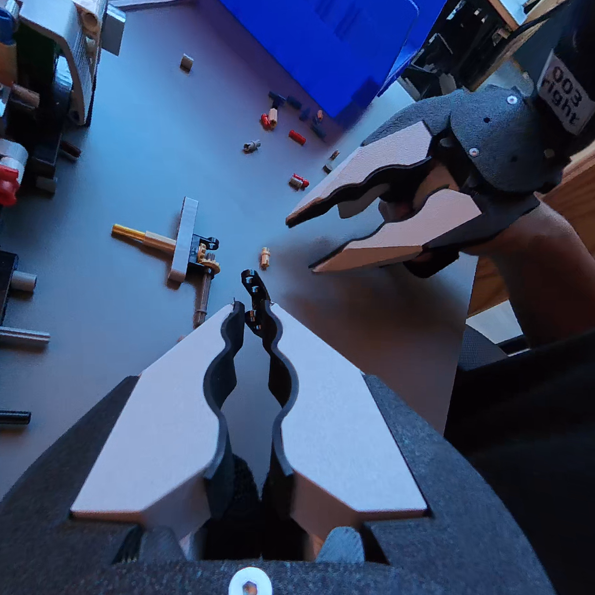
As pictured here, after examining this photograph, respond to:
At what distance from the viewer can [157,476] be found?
62mm

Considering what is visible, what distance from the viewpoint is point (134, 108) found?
232 millimetres

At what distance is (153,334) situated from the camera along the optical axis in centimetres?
16.2

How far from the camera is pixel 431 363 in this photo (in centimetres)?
29.0

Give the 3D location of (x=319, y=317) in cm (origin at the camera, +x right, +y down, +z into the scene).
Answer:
(1.2, 1.6, 23.8)

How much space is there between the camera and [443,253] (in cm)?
25.9

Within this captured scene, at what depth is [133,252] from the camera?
7.02 inches

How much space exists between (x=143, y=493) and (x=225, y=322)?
6.5 centimetres

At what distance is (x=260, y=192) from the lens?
0.875 feet

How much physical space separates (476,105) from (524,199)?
6.4 cm

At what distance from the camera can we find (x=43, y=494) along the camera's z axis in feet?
0.18

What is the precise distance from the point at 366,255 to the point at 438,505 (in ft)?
0.56

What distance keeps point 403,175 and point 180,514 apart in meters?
0.23

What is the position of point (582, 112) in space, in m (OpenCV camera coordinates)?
(0.145, -0.091, 0.219)

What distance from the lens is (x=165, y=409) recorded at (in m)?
0.08

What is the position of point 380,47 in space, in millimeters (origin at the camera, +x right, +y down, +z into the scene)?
(65, -204, 341)
